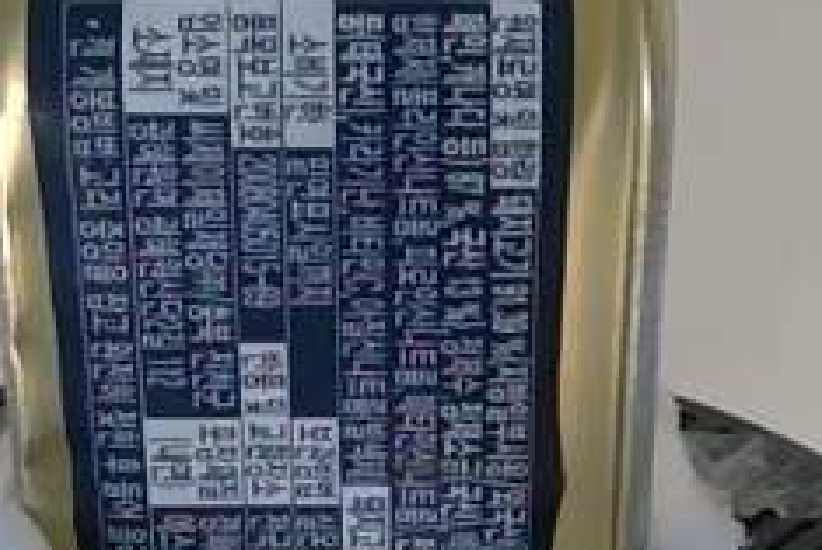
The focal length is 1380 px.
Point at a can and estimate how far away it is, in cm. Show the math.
Pixel: (330, 152)
Endpoints: (10, 427), (656, 386)
Size in the image = √((656 - 10)² + (427 - 386)²) = 647 px
Actual size ≈ 4.6 cm
Depth = focal length × actual size / size in the image = 1380 × 4.6 / 647 = 9.8 cm
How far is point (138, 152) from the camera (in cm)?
9.2
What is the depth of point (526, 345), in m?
0.10
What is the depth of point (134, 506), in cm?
10.0
